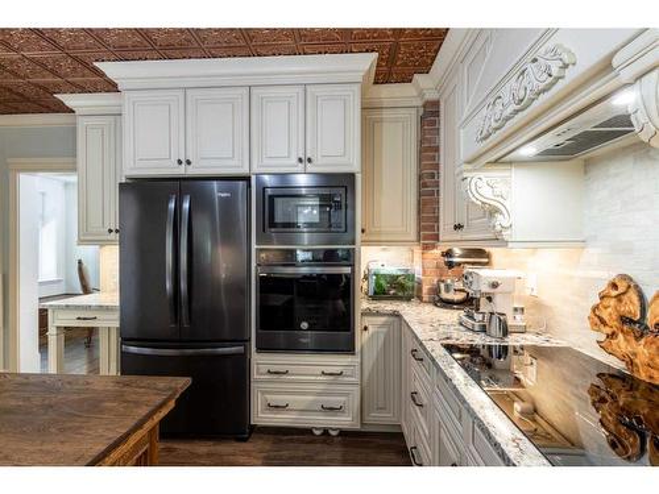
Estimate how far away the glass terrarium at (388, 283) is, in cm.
270.9
